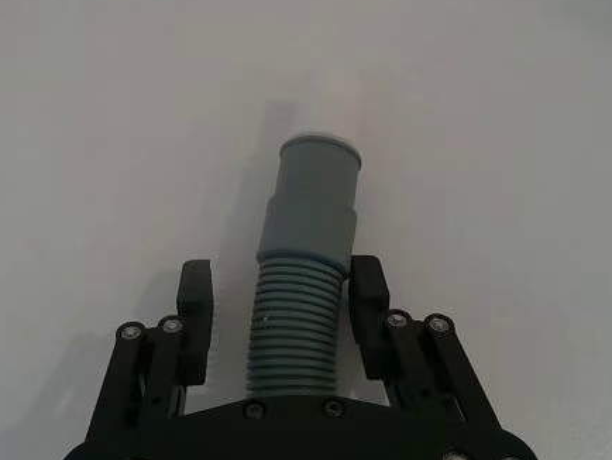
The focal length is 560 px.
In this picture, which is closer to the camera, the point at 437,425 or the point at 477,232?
the point at 437,425

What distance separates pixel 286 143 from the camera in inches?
6.98

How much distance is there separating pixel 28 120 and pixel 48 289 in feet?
0.214

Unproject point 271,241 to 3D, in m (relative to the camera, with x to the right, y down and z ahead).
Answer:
(-0.010, 0.003, 0.163)

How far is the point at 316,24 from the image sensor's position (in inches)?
8.57

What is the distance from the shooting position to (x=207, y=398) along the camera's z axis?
0.535 feet

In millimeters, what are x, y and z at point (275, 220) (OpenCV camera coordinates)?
(-9, -3, 164)

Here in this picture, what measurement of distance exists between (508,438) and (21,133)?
0.579 feet

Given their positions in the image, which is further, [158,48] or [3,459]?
[158,48]

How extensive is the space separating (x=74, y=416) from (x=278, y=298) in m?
0.067

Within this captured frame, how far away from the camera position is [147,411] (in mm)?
123

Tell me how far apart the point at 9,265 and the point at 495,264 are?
6.15 inches

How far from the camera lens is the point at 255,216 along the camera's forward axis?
0.603 ft

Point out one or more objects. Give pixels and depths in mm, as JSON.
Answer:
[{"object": "smooth grey cuff", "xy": [317, 179], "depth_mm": 167}]

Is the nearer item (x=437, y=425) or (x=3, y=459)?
(x=437, y=425)

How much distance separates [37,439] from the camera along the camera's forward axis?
0.151 metres

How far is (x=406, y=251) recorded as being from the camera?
0.595 feet

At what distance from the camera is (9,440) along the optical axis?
0.151 m
